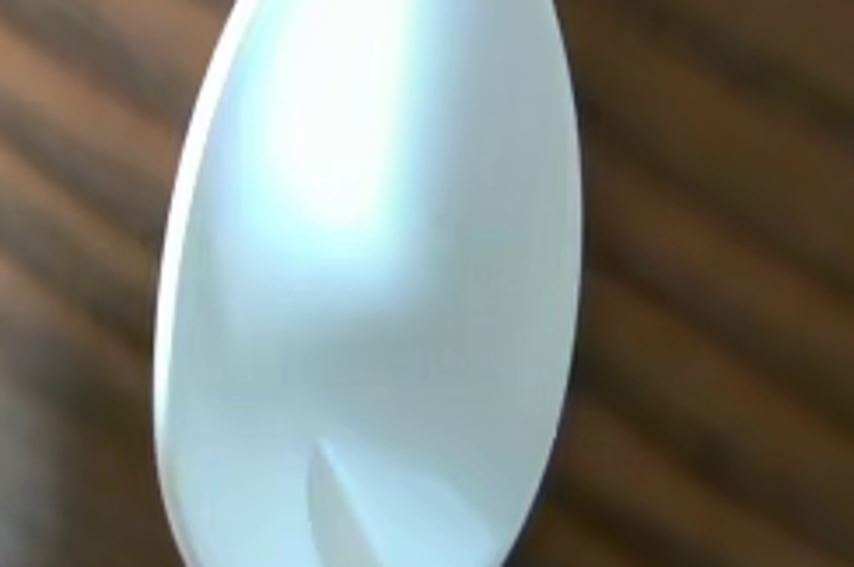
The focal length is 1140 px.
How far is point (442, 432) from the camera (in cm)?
9.1
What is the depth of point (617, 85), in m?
0.097
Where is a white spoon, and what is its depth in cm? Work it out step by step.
Position in the image: (369, 306)
Edge pixels: (155, 392), (546, 448)
Apparent span = sqrt((546 - 155)^2 + (448 - 392)^2) = 395 px
Physical span: about 3.2 cm
Depth = focal length * physical span / apparent span = 1140 * 3.2 / 395 = 9.2 cm
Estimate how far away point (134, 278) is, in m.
0.099
